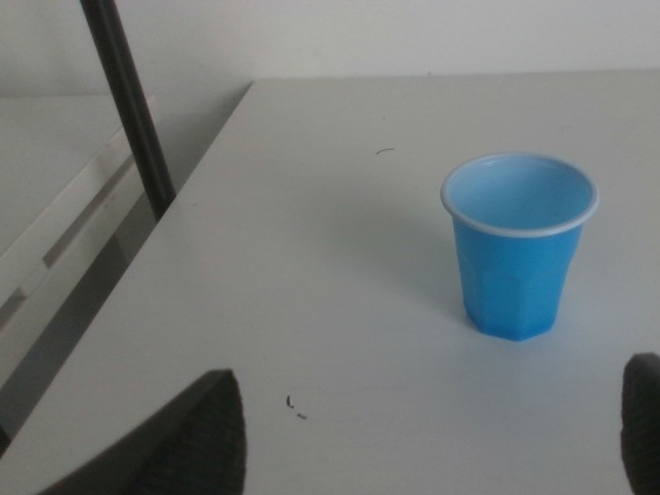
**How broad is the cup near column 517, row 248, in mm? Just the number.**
60

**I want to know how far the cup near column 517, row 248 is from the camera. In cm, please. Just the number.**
28.2

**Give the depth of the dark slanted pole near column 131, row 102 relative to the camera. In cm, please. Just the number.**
42.5

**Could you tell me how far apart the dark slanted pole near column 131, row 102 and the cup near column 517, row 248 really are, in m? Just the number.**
0.296

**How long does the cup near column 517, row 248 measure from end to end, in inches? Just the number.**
3.7

